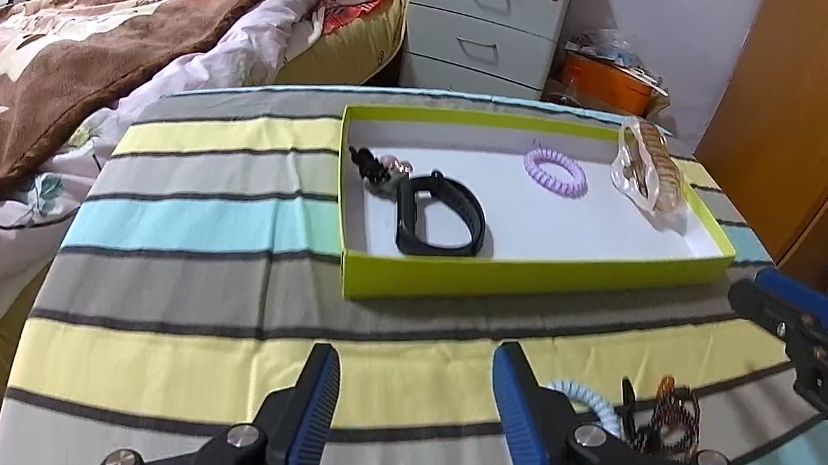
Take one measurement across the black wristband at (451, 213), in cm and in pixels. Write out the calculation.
Real size: about 5.3 cm
Edges: (397, 213), (483, 213)
Size in pixels = 483 - 397 = 86 px
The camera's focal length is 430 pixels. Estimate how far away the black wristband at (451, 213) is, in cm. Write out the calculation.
Distance from the camera = focal length * real size / size in pixels = 430 * 5.3 / 86 = 26.5 cm
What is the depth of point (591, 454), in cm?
7.1
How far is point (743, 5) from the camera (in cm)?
92.5
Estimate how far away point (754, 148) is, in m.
0.852
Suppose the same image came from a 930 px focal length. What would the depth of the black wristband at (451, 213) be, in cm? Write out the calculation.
Distance from the camera = focal length * real size / size in pixels = 930 * 5.3 / 86 = 57.3 cm
